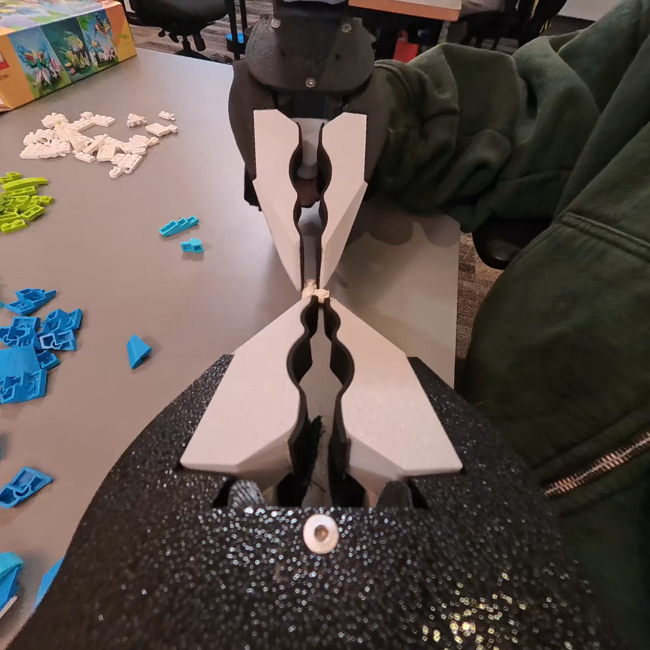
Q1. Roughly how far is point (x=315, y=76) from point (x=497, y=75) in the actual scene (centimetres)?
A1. 18.6

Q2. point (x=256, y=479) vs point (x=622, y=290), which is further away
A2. point (x=622, y=290)

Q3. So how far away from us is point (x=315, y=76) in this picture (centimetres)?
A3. 16.6

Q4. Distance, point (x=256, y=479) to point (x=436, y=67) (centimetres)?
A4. 32.0

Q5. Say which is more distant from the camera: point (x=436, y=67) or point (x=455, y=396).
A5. point (x=436, y=67)

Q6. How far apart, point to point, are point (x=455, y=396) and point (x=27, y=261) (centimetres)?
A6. 30.3

